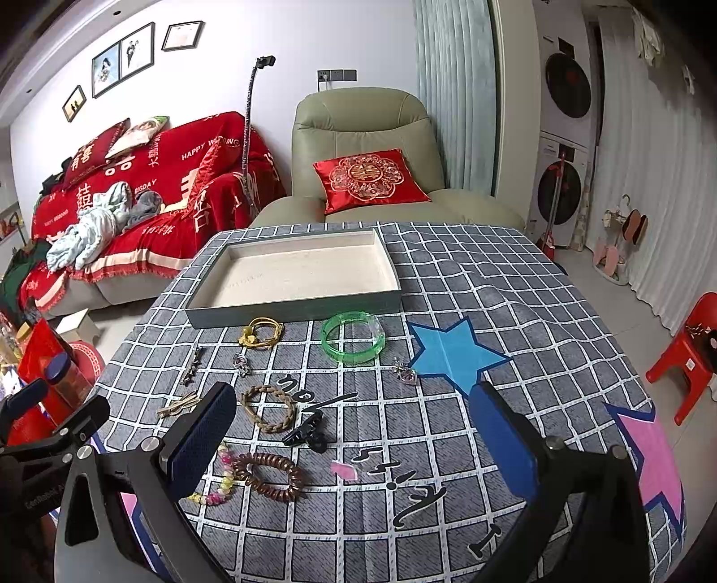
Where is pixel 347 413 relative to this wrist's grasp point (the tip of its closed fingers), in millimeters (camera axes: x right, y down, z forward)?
(-4, 63, 114)

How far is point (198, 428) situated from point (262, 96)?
198.7cm

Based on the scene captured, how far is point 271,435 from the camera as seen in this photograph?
226 mm

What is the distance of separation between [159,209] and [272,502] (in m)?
1.707

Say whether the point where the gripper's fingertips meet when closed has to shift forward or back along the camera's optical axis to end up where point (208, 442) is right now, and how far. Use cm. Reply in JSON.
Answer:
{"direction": "back", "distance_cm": 5.2}

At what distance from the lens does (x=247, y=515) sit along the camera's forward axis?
16.1cm

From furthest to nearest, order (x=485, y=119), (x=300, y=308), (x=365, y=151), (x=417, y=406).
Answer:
(x=365, y=151) > (x=485, y=119) > (x=300, y=308) > (x=417, y=406)

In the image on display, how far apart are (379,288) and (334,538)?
32.4cm

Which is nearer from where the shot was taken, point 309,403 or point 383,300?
point 309,403

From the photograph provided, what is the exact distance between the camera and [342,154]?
3.927 ft

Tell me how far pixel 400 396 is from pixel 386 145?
1307 mm

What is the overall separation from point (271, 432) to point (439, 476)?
151 mm

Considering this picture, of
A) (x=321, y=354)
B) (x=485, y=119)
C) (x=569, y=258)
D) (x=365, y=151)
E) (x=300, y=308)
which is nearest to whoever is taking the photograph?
(x=321, y=354)

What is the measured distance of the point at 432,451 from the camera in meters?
0.206

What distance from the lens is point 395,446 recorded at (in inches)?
8.40

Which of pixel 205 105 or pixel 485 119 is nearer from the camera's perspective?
pixel 485 119

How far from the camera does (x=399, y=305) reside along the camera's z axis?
1.143 ft

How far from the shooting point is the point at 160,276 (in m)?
1.044

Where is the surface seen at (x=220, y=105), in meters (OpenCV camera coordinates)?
(-0.879, -1.356, 1.334)

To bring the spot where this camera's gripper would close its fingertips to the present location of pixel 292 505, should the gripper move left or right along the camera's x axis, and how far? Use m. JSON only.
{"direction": "left", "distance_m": 0.047}

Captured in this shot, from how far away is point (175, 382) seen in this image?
27.1 centimetres

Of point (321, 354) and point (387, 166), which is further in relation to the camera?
point (387, 166)

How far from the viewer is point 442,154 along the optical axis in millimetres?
1305

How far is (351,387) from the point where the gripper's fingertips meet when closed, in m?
0.145

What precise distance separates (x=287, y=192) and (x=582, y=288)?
2.067 metres

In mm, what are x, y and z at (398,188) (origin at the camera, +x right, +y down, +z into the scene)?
(186, -467, 1013)

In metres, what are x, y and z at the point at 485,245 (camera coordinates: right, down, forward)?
(0.277, -0.126, 0.512)
